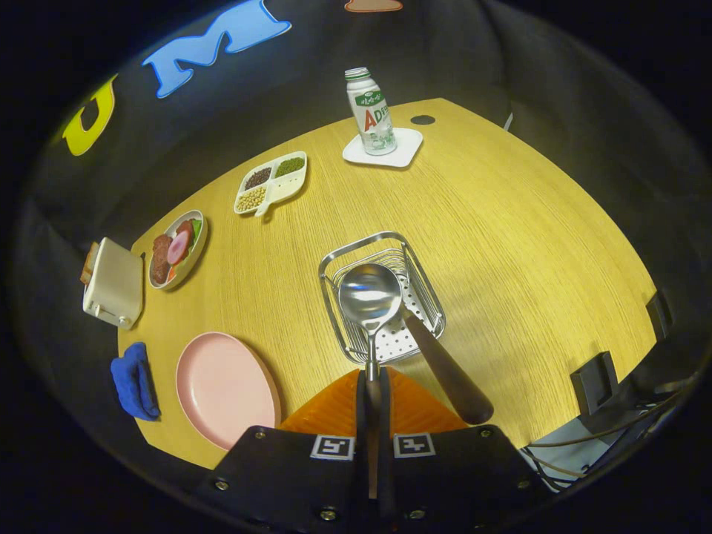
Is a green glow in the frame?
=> No.
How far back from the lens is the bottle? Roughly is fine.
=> 304 millimeters.
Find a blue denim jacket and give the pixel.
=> The camera can't see the blue denim jacket from here.
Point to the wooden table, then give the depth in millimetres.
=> x=524, y=245, 242 millimeters
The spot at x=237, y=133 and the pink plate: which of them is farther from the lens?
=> The spot at x=237, y=133.
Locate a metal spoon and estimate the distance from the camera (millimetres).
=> x=369, y=295, 153 millimeters
